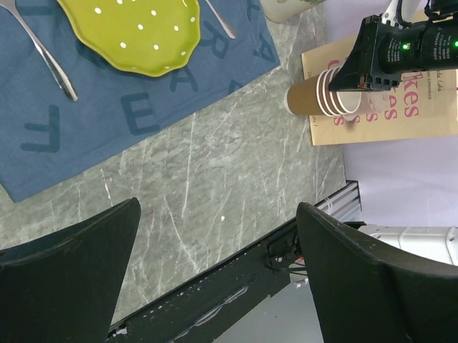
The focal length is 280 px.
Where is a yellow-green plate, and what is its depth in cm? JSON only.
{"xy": [147, 37], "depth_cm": 38.8}
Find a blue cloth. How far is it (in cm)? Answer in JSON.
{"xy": [54, 137], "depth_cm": 32.5}
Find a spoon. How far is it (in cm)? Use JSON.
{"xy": [62, 80], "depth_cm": 33.0}
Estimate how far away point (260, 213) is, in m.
0.56
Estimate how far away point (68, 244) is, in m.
0.09
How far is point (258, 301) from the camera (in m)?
0.55
